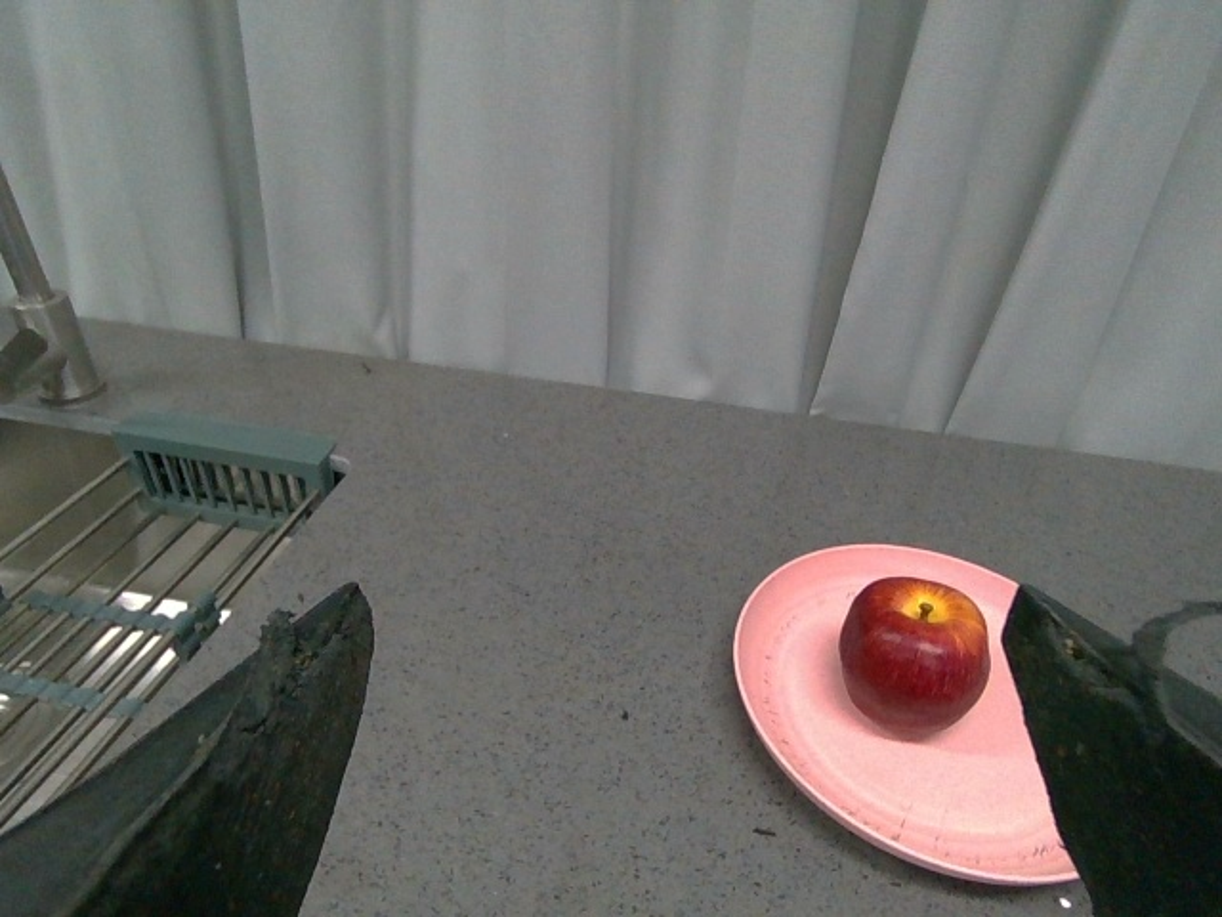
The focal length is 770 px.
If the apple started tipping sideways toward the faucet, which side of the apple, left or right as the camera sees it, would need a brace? left
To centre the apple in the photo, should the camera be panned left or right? right
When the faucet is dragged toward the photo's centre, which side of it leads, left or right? right
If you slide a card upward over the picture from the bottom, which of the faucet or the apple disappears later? the faucet
